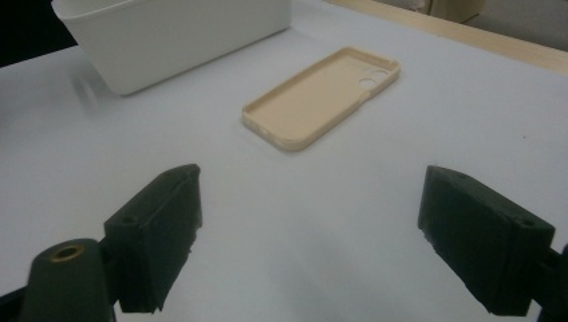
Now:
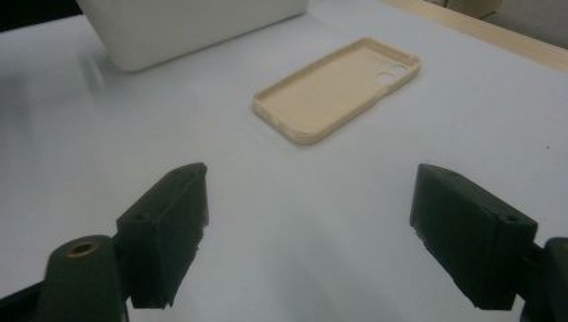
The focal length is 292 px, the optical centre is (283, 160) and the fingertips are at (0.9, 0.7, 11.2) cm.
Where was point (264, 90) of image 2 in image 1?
[252, 103]
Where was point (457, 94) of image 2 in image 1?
[437, 94]
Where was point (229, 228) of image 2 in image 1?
[224, 232]
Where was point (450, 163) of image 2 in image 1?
[446, 162]
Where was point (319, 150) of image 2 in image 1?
[308, 156]
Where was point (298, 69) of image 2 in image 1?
[283, 81]
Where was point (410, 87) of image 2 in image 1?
[392, 90]
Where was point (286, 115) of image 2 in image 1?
[274, 125]
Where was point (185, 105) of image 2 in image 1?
[177, 121]
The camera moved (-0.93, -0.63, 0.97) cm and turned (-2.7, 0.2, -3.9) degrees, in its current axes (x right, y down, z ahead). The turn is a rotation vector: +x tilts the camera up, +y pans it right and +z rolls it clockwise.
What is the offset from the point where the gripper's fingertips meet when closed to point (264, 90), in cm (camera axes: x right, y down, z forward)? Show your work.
In image 1: (252, 103)
Lens distortion: small
With the camera's turn undone = (252, 103) rotated by (2.7, -0.2, 3.9) degrees = (255, 87)
Shift in x = 255 − 264 = -9 px, too small to triangulate
Depth ≈ 28.1 cm
Right of the camera = (x − centre x) × depth ÷ focal length = (264 − 283) × 28.1 ÷ 292 = -1.8 cm
Down from the camera = (y − centre y) × depth ÷ focal length = (90 − 160) × 28.1 ÷ 292 = -6.7 cm
From the fingertips = (right, down, depth) − fingertips = (-1.8, -6.7, 28.1) − (0.9, 0.7, 11.2) = (-2.7, -7.4, 16.9) cm
Between the fingers? no
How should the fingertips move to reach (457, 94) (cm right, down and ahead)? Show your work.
In image 1: (437, 94)
Lens distortion: small
With the camera's turn undone = (437, 94) rotated by (2.7, -0.2, 3.9) degrees = (442, 90)
Shift in x = 442 − 457 = -15 px
Pixels from centre = 442 − 283 = 159 px
Depth = (focal length × move right − pixels from centre × move ahead) ÷ shift = (292 × (-0.93) − 159 × 0.97) ÷ (-15) = (-271.56 − 154.23) ÷ (-15) = -425.79 ÷ (-15) = 28.4 cm
Right of the camera ≈ 17.1 cm
Down from the camera ≈ -6.5 cm
From the fingertips = (right, down, depth) − fingertips = (17.1, -6.5, 28.4) − (0.9, 0.7, 11.2) = (16.2, -7.2, 17.2) cm
Between the fingers? no
